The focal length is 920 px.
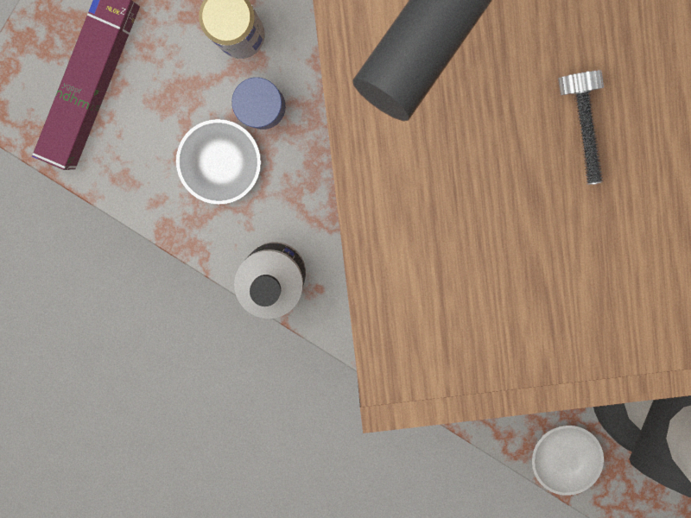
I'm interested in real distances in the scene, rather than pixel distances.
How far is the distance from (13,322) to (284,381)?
22.49 inches

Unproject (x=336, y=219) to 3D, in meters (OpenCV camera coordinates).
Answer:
(-0.010, -0.044, 1.036)

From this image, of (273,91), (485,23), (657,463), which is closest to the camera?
(485,23)

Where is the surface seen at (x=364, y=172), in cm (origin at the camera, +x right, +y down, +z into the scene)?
(0.9, -4.1, 43.1)

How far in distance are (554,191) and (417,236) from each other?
68 millimetres

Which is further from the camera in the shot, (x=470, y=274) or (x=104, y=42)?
(x=104, y=42)

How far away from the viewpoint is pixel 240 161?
102.4 cm

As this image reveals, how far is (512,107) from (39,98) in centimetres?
72.9

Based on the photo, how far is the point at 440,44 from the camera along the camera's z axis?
0.944 ft

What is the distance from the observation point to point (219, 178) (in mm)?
1025

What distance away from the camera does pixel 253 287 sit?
895mm

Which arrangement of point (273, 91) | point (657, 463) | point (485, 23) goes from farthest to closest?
point (273, 91), point (657, 463), point (485, 23)

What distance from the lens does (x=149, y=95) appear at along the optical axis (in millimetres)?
1019

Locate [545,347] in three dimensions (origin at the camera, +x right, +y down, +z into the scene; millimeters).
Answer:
(96, 42, 441)

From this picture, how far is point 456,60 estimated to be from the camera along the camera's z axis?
16.77 inches

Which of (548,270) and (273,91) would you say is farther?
(273,91)

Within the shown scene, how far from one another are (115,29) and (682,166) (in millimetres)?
694

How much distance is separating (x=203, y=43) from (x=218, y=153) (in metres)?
0.121

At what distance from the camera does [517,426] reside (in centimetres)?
106.4

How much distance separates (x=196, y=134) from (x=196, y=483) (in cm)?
112.9

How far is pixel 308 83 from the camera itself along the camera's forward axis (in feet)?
3.342

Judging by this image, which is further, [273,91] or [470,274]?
[273,91]

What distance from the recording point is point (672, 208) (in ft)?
1.425
